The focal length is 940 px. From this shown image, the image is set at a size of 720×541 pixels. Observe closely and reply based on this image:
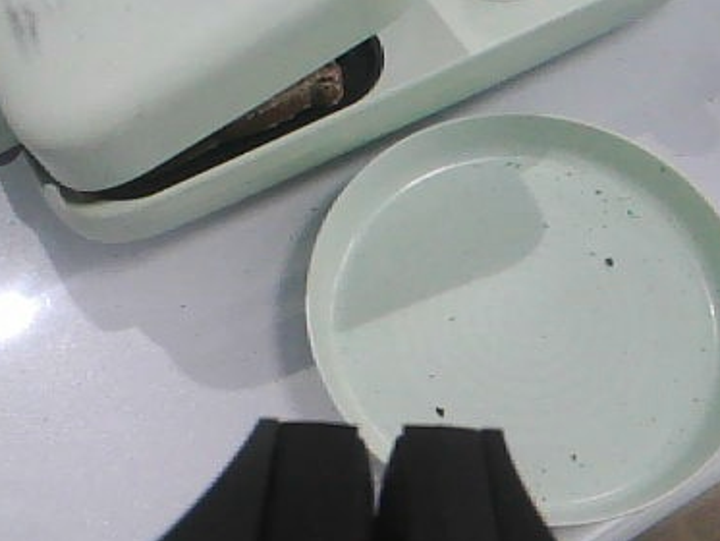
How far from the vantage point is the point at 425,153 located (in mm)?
423

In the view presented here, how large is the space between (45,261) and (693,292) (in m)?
0.28

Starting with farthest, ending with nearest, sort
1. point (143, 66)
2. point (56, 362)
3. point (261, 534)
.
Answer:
point (56, 362) > point (143, 66) > point (261, 534)

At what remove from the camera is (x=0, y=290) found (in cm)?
40.7

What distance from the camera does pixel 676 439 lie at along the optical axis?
1.225ft

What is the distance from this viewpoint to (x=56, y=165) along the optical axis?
0.33 m

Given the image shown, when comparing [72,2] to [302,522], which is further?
[72,2]

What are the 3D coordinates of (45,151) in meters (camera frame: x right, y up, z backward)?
(-0.106, 0.040, -0.325)

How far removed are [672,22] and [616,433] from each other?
22.4 cm

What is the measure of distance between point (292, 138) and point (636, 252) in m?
0.16

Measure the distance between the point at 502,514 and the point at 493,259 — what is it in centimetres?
31.9

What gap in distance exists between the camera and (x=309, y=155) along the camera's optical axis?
391 mm

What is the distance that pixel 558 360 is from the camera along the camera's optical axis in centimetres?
39.0

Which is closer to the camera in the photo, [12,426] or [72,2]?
[72,2]

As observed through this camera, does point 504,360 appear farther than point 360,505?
Yes

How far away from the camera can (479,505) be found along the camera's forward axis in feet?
0.32

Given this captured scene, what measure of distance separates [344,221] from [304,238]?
2.4 centimetres

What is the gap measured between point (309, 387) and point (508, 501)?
0.29 metres

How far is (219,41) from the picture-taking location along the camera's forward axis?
1.063 ft

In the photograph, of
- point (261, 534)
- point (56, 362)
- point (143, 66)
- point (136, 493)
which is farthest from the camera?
point (56, 362)

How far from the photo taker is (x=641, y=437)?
1.229 ft

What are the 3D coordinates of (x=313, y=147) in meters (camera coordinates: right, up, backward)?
(-0.019, 0.050, -0.386)

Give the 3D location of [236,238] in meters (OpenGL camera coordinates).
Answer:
(-0.055, 0.014, -0.420)
